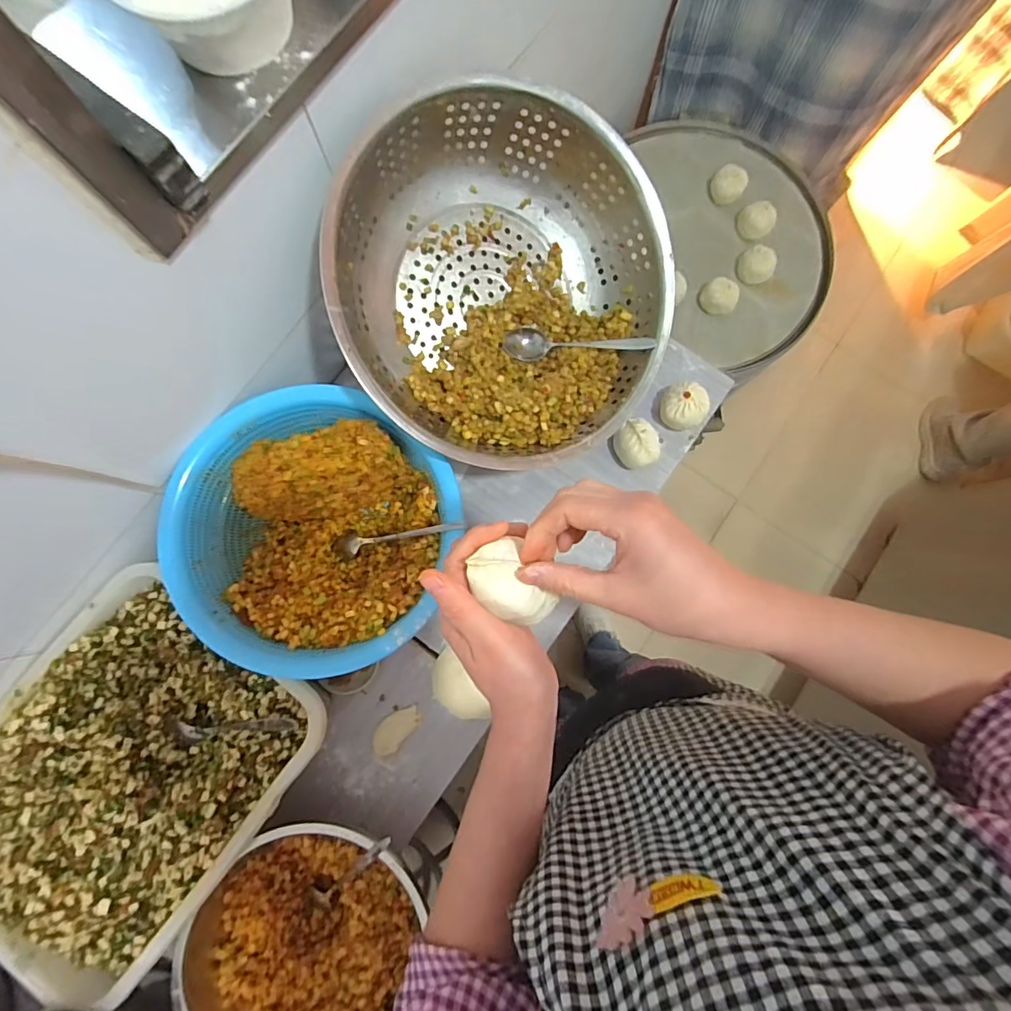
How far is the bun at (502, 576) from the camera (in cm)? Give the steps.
Opposite edges: (482, 546), (535, 625)
Physical size ~ 6.2 cm
Size in the image = sqrt((535 - 482)**2 + (625 - 546)**2) = 95 px
Focal length ~ 500 px
Distance from the camera = focal length * physical size / size in the image = 500 * 6.2 / 95 = 32.6 cm
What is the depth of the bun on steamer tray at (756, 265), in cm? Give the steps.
Opposite edges: (756, 244), (756, 286)
Physical size ~ 8.3 cm
Size in the image = 286 - 244 = 42 px
Distance from the camera = focal length * physical size / size in the image = 500 * 8.3 / 42 = 98.8 cm
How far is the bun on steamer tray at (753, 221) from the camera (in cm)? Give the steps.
Opposite edges: (735, 221), (776, 221)
Physical size ~ 8.3 cm
Size in the image = 776 - 735 = 41 px
Distance from the camera = focal length * physical size / size in the image = 500 * 8.3 / 41 = 101.2 cm
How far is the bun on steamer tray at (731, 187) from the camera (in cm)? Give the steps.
Opposite edges: (728, 163), (728, 205)
Physical size ~ 8.6 cm
Size in the image = 205 - 163 = 42 px
Distance from the camera = focal length * physical size / size in the image = 500 * 8.6 / 42 = 102.4 cm
